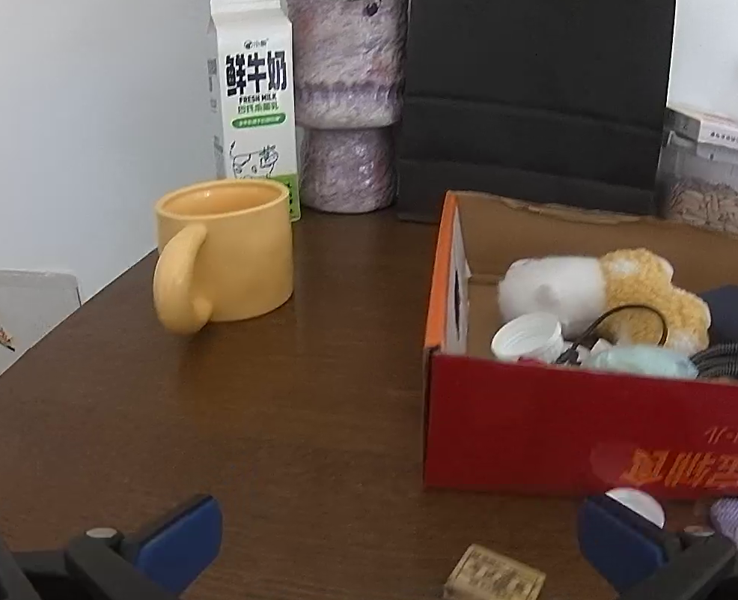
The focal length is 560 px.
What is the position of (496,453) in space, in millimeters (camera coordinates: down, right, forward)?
(62, 52, 217)

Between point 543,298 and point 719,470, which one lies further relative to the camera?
point 543,298

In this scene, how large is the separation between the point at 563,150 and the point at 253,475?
0.425 metres

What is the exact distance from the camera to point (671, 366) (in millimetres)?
219

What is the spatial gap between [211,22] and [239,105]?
9.0 cm

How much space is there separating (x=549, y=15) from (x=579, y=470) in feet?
1.414

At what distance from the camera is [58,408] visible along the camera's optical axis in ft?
0.936

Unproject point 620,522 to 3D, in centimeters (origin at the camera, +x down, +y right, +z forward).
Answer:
(4.7, 5.4, 10.4)

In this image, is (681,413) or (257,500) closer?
(681,413)

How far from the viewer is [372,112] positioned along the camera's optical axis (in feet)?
1.753

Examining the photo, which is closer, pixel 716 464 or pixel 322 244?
pixel 716 464

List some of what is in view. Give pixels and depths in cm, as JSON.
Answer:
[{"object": "white bottle cap", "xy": [527, 337], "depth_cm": 30.9}, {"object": "milk carton", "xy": [254, 101], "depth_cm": 49.9}, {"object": "black paper bag", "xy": [542, 64], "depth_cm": 48.2}, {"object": "brown wooden table", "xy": [269, 416], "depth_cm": 28.3}, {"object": "yellow mug", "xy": [224, 251], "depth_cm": 34.8}, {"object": "open box", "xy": [665, 438], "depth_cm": 19.8}]

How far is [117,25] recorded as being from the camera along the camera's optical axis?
659 millimetres

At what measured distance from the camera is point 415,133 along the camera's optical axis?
0.539 metres

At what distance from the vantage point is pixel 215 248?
1.134 ft

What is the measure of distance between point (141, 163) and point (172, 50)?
0.169 metres

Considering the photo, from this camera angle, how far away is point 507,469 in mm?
220

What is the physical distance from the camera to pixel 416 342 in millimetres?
350
